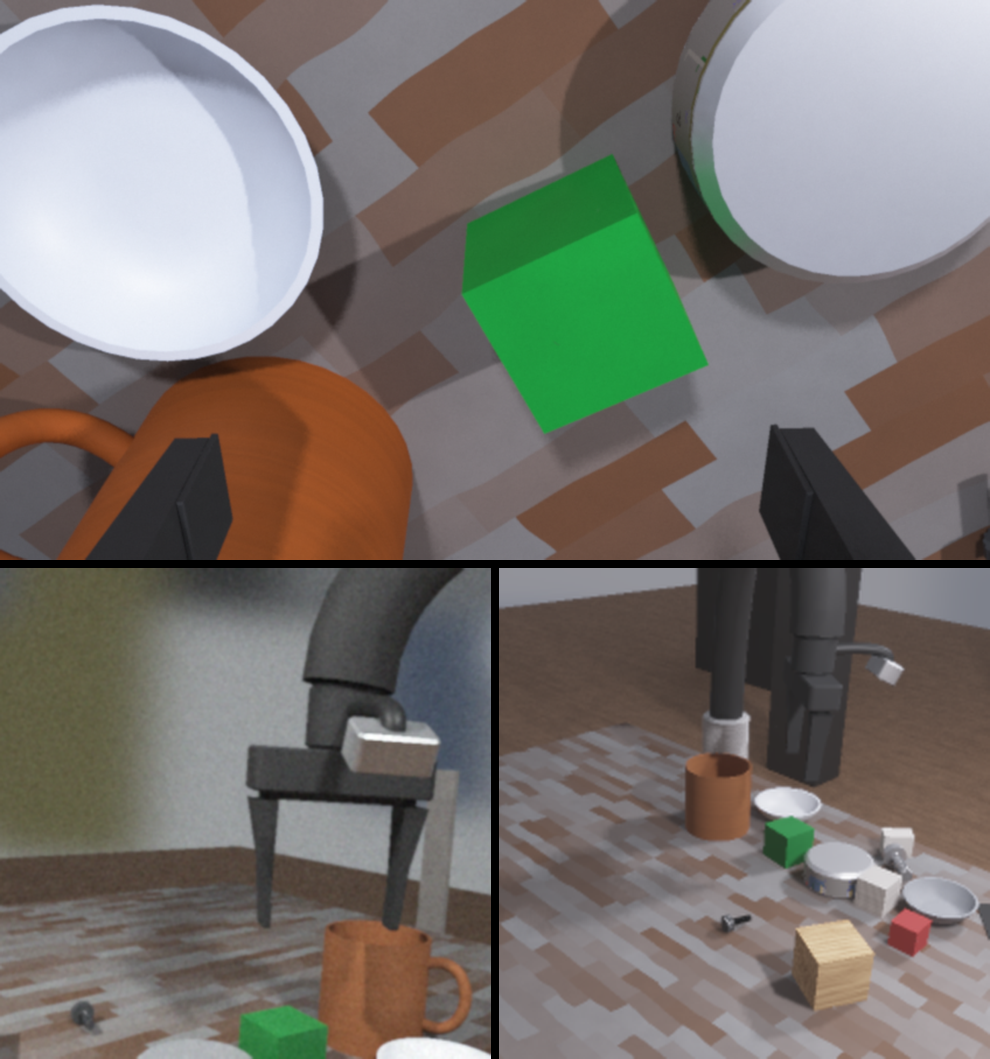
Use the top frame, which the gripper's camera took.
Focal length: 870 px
### How much more must the gripper move forward for its fingers to be level with the bowl?
a. 81 mm
b. 168 mm
c. 117 mm
c

### Side of the block with respect to the end effector: left or right?
a. left
b. right
b

### How far is the can displaced sideways from the gripper fingers?
a. right 81 mm
b. left 81 mm
a

### The bowl sideways from the fingers: how far?
a. right 96 mm
b. left 96 mm
b

